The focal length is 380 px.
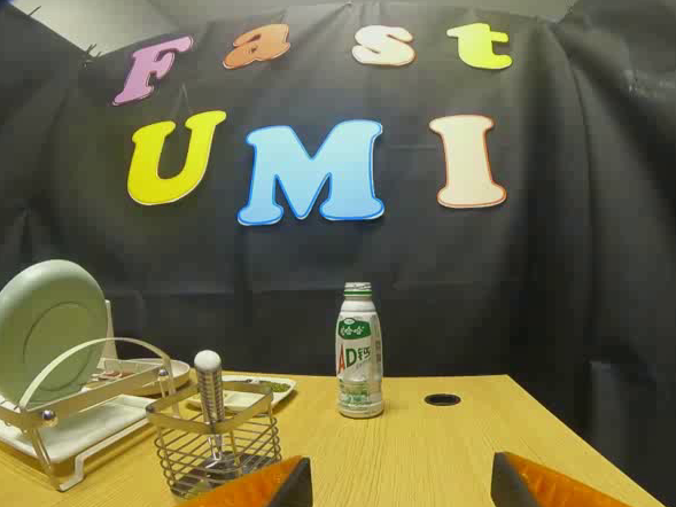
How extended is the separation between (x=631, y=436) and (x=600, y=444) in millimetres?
81

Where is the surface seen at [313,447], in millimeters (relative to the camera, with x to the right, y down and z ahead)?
(-34, 230, 347)

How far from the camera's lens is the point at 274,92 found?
94.9 centimetres

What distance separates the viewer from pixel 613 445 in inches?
20.09

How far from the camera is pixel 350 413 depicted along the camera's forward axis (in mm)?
446

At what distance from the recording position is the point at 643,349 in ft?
1.73

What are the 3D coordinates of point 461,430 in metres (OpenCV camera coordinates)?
(0.139, 0.235, 0.373)

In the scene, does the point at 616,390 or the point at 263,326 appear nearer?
the point at 616,390

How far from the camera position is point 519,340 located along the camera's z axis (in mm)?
745

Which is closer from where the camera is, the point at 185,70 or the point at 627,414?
the point at 627,414

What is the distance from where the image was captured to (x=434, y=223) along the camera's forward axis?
82.9 cm

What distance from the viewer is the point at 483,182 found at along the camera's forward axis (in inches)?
32.44

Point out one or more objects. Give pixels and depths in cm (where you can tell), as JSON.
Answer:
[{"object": "white-knobbed metal spoon", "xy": [209, 391]}, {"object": "green label", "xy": [359, 351], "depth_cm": 45.7}, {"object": "pale green round plate", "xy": [45, 330]}, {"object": "square wire basket", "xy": [216, 449]}, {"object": "cream wire dish rack", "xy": [49, 408]}]

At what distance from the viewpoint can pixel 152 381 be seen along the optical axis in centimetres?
40.5

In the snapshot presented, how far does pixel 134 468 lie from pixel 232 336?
0.57 m

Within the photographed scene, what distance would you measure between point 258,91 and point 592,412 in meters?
1.24

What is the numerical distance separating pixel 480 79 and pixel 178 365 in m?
1.08

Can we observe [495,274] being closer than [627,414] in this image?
No
